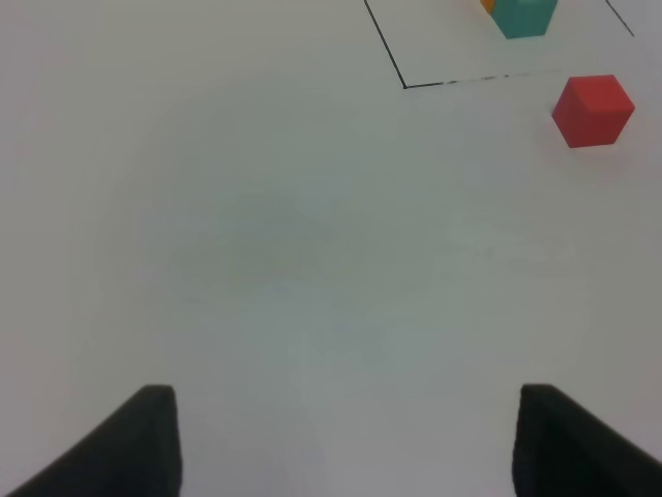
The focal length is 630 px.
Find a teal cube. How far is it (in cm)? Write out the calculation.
Location: (518, 18)
Edge pixels: (493, 19), (550, 19)
Size in pixels = 550 - 493 = 57 px
Physical size ≈ 5.1 cm
Distance = focal length · physical size / size in pixels = 630 · 5.1 / 57 = 56.4 cm
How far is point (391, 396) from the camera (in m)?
0.363
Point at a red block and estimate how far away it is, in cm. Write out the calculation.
Location: (594, 109)
Edge pixels: (552, 113), (634, 109)
Size in pixels = √((634 - 552)² + (113 - 109)²) = 82 px
Physical size ≈ 6.1 cm
Distance = focal length · physical size / size in pixels = 630 · 6.1 / 82 = 46.9 cm
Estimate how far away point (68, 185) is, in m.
0.444
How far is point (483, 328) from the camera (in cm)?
39.5
